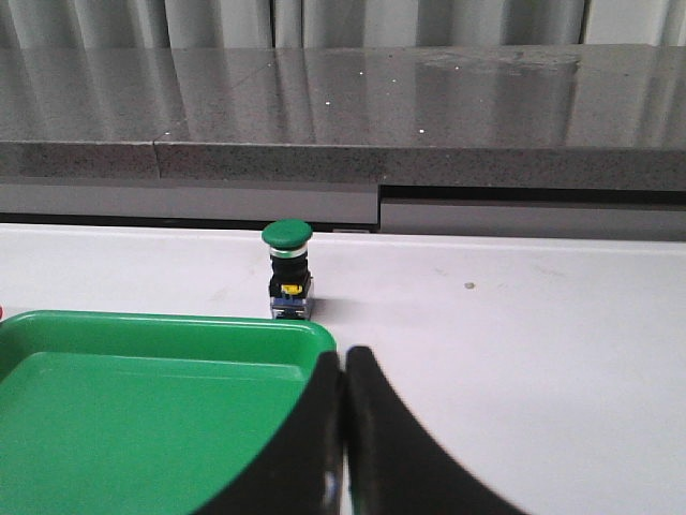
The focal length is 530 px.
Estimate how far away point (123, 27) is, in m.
1.076
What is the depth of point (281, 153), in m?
0.514
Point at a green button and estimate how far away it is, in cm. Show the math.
Location: (284, 235)
Edges: (262, 234), (311, 234)
Span in pixels = 311 − 262 = 49 px
Physical span ≈ 3.7 cm
Depth = focal length × physical span / span in pixels = 530 × 3.7 / 49 = 40.0 cm
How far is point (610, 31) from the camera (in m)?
0.936
